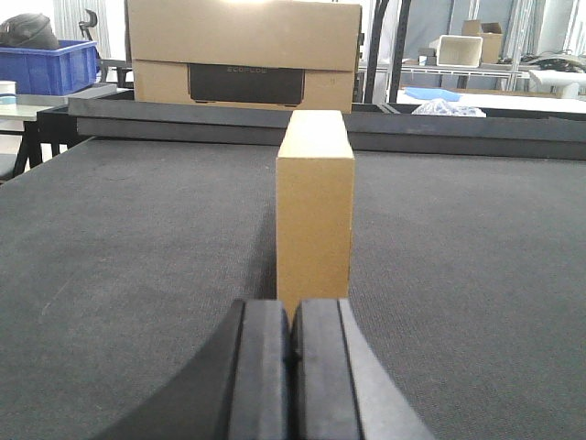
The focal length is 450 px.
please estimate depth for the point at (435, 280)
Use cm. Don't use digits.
forty-seven centimetres
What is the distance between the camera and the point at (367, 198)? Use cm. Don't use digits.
seventy centimetres
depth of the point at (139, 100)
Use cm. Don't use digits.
ninety-nine centimetres
